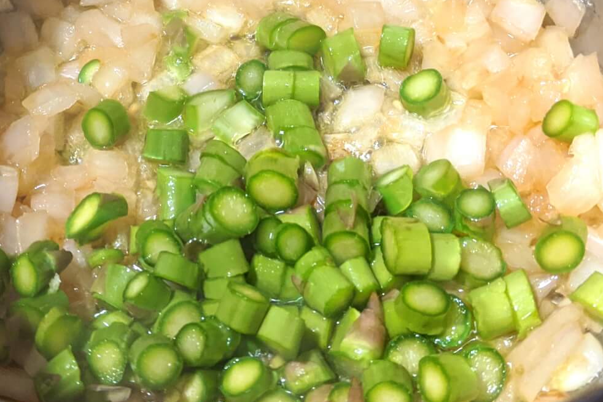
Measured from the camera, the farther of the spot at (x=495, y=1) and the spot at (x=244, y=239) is the spot at (x=495, y=1).
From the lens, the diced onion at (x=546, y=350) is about 20.8cm away.
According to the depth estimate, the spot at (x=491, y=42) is 25.7cm from the camera.
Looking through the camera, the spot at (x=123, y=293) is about 21.5cm away.
